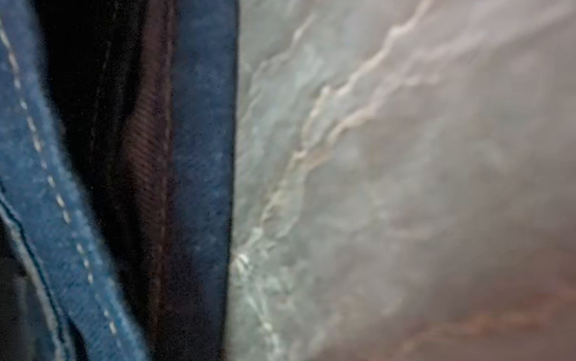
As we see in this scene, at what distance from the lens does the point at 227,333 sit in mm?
88

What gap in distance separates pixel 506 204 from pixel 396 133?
15mm

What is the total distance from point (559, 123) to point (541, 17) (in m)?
0.010

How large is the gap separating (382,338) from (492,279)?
1.6cm

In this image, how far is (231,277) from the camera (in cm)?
8.8

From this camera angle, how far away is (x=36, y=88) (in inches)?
2.82

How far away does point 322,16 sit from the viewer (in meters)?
0.076

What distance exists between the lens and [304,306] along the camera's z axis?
0.076 metres

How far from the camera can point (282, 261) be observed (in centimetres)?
7.9

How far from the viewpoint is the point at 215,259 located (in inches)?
3.37

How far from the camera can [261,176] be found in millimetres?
83

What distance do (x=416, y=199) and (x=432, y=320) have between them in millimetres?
14

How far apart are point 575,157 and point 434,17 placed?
0.071 feet

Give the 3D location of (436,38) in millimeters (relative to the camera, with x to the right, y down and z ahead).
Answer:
(16, -15, 64)

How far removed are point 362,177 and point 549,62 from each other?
0.076ft

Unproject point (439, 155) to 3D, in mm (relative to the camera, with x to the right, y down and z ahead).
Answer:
(17, -2, 63)

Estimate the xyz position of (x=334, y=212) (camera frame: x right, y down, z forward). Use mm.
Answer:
(6, 5, 73)

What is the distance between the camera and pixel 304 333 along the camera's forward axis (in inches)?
2.97
